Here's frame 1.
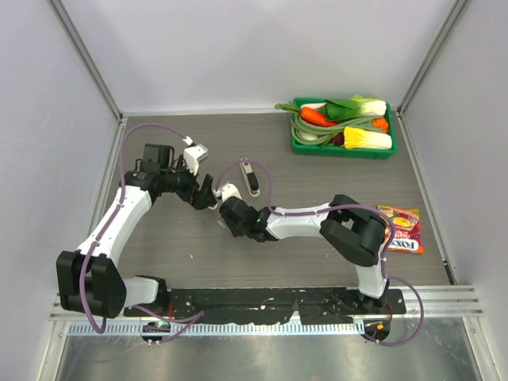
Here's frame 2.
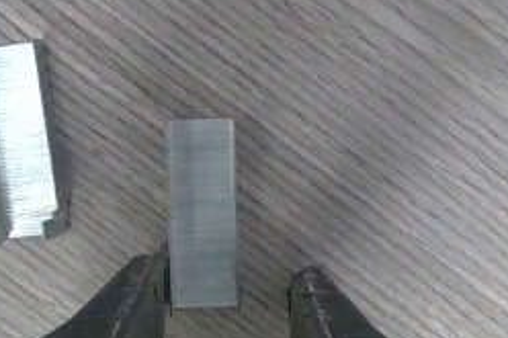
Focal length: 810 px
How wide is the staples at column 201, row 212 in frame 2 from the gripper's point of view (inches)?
about 0.5 in
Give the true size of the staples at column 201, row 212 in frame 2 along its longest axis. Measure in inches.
about 1.4 in
